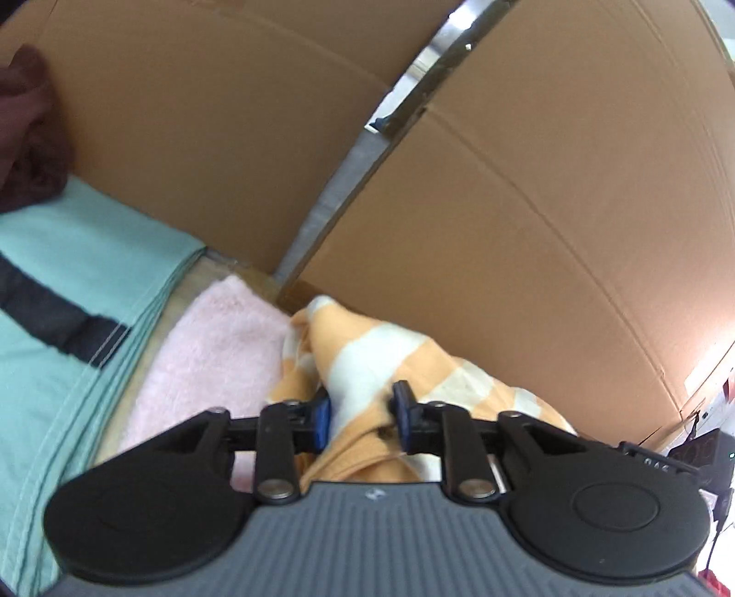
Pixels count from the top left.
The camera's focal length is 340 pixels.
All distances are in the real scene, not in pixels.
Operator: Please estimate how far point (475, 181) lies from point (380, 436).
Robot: 0.162 meters
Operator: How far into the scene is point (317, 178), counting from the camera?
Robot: 0.222 meters
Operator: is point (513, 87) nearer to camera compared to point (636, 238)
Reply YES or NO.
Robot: YES
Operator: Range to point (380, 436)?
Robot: 0.118 meters
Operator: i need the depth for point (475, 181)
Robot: 0.201 meters
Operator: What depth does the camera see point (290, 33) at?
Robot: 0.165 meters
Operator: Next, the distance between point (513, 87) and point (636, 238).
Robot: 0.174 meters
